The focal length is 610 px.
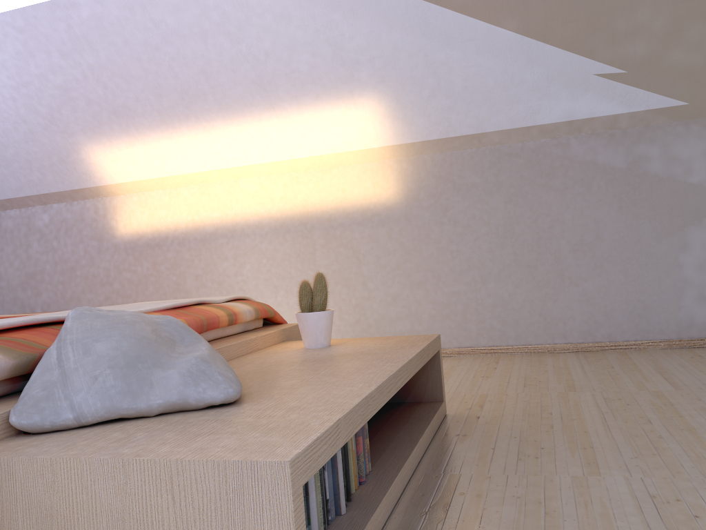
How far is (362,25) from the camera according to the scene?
10.6 ft

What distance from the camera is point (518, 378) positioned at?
289 centimetres

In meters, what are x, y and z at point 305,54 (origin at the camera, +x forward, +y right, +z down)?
(3.40, -0.26, -1.17)

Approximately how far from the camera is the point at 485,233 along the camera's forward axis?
365cm

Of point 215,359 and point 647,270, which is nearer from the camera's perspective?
point 215,359

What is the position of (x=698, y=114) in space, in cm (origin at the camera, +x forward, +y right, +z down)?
(330, 186, -81)

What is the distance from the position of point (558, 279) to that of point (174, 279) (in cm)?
254

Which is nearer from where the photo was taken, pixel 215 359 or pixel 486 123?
pixel 215 359

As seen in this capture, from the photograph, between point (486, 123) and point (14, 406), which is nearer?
point (14, 406)

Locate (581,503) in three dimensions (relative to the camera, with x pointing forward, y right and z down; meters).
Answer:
(1.41, 0.53, 0.55)

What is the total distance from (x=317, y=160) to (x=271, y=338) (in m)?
1.78

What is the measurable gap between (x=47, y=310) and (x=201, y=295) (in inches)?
51.4

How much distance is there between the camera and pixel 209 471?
3.10 ft

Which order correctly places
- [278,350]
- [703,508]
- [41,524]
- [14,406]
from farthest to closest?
[278,350]
[703,508]
[14,406]
[41,524]

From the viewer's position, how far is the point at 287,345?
2.37m

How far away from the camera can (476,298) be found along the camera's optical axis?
12.0 ft

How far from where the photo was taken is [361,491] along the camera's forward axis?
1440 millimetres

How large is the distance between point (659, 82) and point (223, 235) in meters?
2.77

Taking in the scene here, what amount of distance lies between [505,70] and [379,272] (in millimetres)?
1387

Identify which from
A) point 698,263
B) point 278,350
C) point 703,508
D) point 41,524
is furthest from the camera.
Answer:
point 698,263

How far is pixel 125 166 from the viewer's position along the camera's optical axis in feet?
13.7

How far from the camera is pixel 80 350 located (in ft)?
4.43

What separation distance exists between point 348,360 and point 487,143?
86.4 inches
